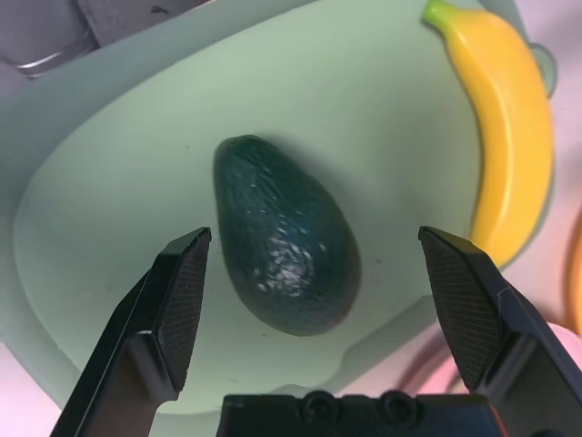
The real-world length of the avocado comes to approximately 9 centimeters.
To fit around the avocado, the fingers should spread 6 centimeters.
